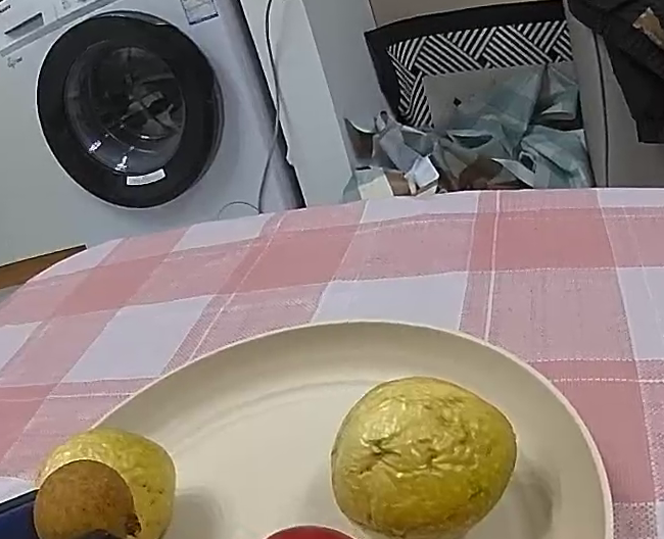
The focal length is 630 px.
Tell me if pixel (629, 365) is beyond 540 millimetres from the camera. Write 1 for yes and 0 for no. 0
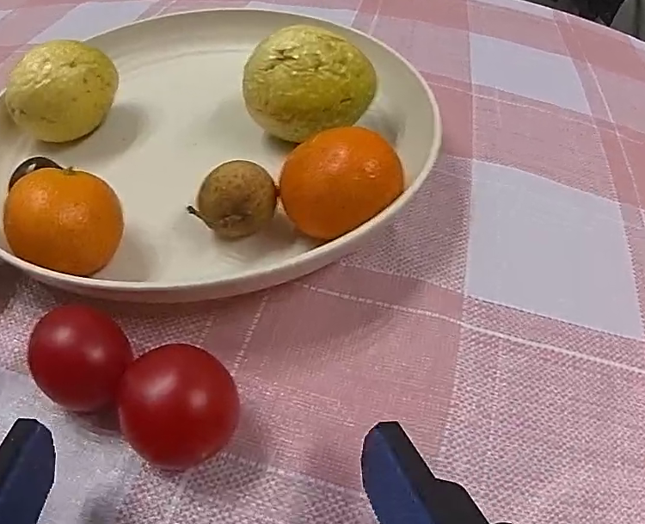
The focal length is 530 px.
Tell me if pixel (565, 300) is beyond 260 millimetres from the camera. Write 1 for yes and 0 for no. 0
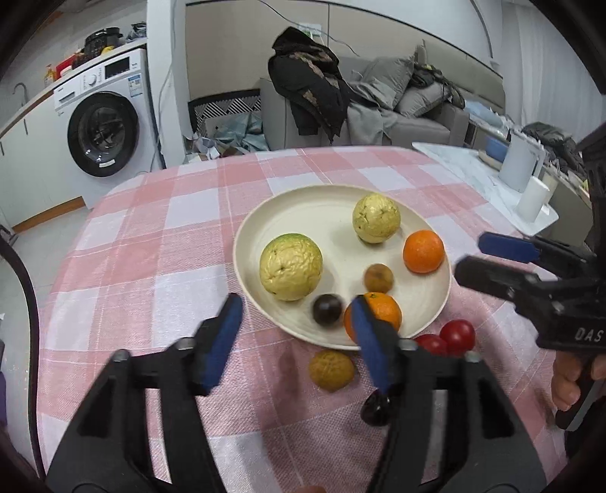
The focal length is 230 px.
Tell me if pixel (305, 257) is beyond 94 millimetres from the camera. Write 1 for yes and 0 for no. 1
